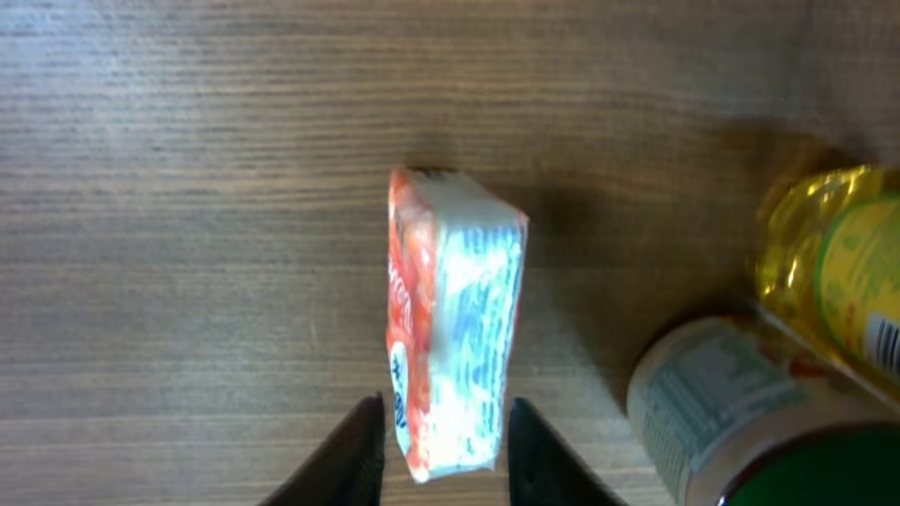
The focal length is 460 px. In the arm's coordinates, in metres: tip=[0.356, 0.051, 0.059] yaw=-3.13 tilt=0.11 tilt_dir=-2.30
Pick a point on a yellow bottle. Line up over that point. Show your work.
Yellow bottle: pixel (830, 226)
Spot straight below the gripper: (444, 419)
Offset right in the picture ≈ 0.113 m
Offset up in the picture ≈ 0.029 m
Picture right, in the arm's axes = (cos(yaw), sin(yaw)) = (cos(-3.13), sin(-3.13)) = (-1.000, -0.012)
Picture up, in the arm's axes = (-sin(yaw), cos(yaw)) = (0.012, -1.000)
Move = offset right × picture right + offset up × picture up = 0.113 × (-1.000, -0.012) + 0.029 × (0.012, -1.000) = (-0.113, -0.030) m
Goal = tip + move = (0.356, 0.051) + (-0.113, -0.030) = (0.243, 0.021) m
Length of the move = √((-0.113)² + (-0.030)²) = 0.117 m
Lined up already (within 0.02 m)? 0.117 ≥ 0.02, so no
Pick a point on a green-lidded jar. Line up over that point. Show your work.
Green-lidded jar: pixel (761, 429)
Spot straight below the gripper: (444, 419)
Offset right in the picture ≈ 0.086 m
Offset up in the picture ≈ -0.020 m
Picture right, in the arm's axes = (cos(yaw), sin(yaw)) = (cos(-3.13), sin(-3.13)) = (-1.000, -0.012)
Picture up, in the arm's axes = (-sin(yaw), cos(yaw)) = (0.012, -1.000)
Move = offset right × picture right + offset up × picture up = 0.086 × (-1.000, -0.012) + (-0.020) × (0.012, -1.000) = (-0.086, 0.019) m
Goal = tip + move = (0.356, 0.051) + (-0.086, 0.019) = (0.270, 0.070) m
Length of the move = √((-0.086)² + 0.019²) = 0.088 m
Lined up already (within 0.02 m)? 0.088 ≥ 0.02, so no
